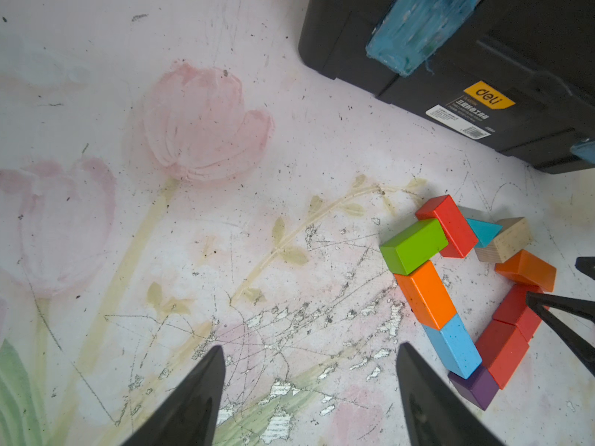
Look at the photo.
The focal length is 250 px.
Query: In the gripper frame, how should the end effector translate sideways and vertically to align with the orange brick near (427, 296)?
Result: right by 4.5 inches and down by 3.5 inches
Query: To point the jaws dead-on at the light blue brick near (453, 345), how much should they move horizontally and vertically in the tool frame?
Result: right by 5.7 inches and down by 5.3 inches
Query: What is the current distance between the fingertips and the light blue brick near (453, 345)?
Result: about 8.8 inches
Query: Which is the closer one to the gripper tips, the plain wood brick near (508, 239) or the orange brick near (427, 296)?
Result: the orange brick
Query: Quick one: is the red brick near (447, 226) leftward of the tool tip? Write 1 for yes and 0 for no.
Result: 0
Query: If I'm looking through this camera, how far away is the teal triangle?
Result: about 10.9 inches
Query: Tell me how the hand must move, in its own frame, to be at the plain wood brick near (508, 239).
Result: right by 8.9 inches, down by 2.5 inches and forward by 7.2 inches
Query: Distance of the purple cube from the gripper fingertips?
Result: about 10.0 inches
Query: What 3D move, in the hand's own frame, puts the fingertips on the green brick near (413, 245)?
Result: right by 4.0 inches, down by 1.9 inches and forward by 5.9 inches
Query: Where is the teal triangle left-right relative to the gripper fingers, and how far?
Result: right by 7.5 inches
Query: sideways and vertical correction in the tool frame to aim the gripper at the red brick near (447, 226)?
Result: right by 5.6 inches and down by 1.5 inches
